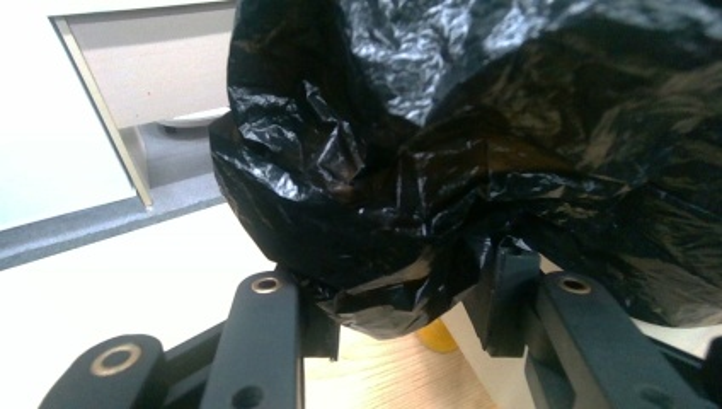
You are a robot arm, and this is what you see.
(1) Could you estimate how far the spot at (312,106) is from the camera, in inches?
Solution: 2.9 inches
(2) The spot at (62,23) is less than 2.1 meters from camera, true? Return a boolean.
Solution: True
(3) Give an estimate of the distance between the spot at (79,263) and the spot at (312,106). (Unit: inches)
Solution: 15.3 inches
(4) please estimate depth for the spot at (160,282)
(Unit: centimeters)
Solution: 33.1 centimeters
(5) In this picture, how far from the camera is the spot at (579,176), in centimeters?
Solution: 7.0 centimeters
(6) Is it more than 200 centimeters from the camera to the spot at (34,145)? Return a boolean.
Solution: False
